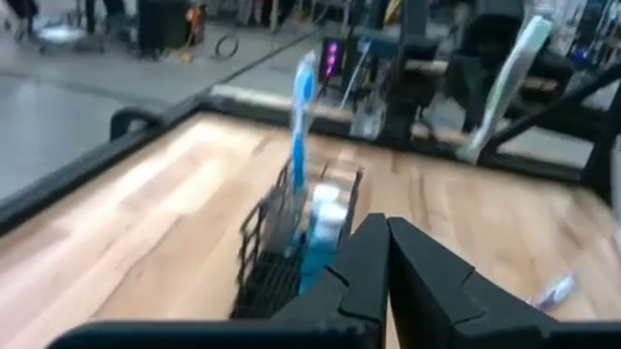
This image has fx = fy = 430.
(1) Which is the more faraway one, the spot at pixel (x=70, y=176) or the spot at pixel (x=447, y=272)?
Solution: The spot at pixel (x=70, y=176), by depth.
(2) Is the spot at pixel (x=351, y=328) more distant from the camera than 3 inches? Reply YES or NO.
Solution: NO
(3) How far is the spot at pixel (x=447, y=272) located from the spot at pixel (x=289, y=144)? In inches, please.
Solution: Straight line: 25.4 inches.
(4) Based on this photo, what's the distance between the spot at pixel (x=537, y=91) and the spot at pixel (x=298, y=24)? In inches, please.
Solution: That's roughly 161.0 inches.
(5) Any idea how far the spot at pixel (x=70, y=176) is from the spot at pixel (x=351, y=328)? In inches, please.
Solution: Looks like 22.1 inches.
